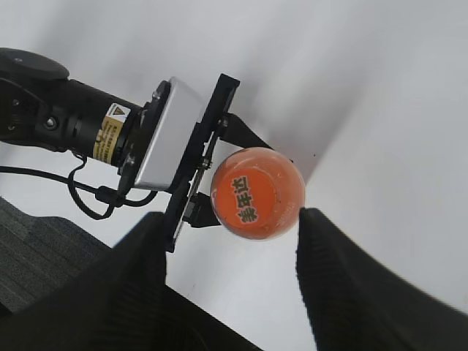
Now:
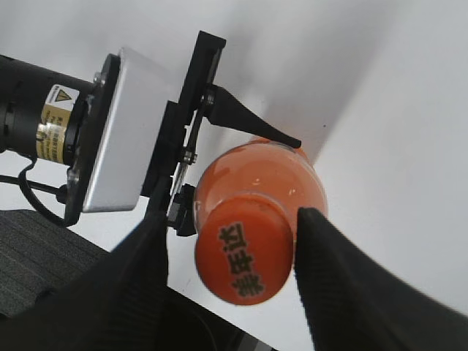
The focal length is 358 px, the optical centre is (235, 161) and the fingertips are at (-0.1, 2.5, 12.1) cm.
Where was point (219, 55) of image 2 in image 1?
[234, 92]
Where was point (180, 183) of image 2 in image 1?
[196, 188]
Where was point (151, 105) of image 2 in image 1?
[186, 119]
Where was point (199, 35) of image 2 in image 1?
[221, 76]
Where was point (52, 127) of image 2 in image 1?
[108, 133]
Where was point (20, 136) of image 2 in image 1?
[83, 138]
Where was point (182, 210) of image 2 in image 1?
[196, 207]
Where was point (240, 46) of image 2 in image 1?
[249, 91]
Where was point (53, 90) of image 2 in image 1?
[112, 106]
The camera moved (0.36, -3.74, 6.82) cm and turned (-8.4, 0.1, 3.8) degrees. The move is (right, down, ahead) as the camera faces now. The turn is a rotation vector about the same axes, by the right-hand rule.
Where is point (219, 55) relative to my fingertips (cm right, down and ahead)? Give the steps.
Match in image 1: (234, 92)
Lens distortion: small
With the camera's turn undone = (234, 92) rotated by (8.4, -0.1, -3.8) degrees = (227, 36)
Parallax in y = 36 - 55 = -19 px
Pixels from centre = 36 - 161 = -125 px
Depth = (focal length * move down - pixels from centre * move ahead) / parallax = (358 * (-3.74) - (-125) * 6.82) / (-19) = (-1338.92 - (-852.5)) / (-19) = -486.42 / (-19) = 25.6 cm
Right of the camera = (x - centre x) * depth / focal length = (219 - 235) * 25.6 / 358 = -1.1 cm
Down from the camera = (y - centre y) * depth / focal length = (55 - 161) * 25.6 / 358 = -7.6 cm
From the fingertips = (right, down, depth) - fingertips = (-1.1, -7.6, 25.6) - (-0.1, 2.5, 12.1) = (-1.0, -10.1, 13.5) cm
Would the fingertips close on that exact spot? no
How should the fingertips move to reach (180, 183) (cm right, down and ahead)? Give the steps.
Match in image 1: (196, 188)
Lens distortion: small
With the camera's turn undone = (196, 188) rotated by (8.4, -0.1, -3.8) degrees = (196, 138)
Parallax in y = 138 - 183 = -45 px
Pixels from centre = 138 - 161 = -23 px
Depth = (focal length * move down - pixels from centre * move ahead) / parallax = (358 * (-3.74) - (-23) * 6.82) / (-45) = (-1338.92 - (-156.86)) / (-45) = -1182.06 / (-45) = 26.3 cm
Right of the camera = (x - centre x) * depth / focal length = (180 - 235) * 26.3 / 358 = -4.0 cm
Down from the camera = (y - centre y) * depth / focal length = (183 - 161) * 26.3 / 358 = 1.6 cm
From the fingertips = (right, down, depth) - fingertips = (-4.0, 1.6, 26.3) - (-0.1, 2.5, 12.1) = (-3.9, -0.9, 14.2) cm
Would the fingertips close on that exact spot? no
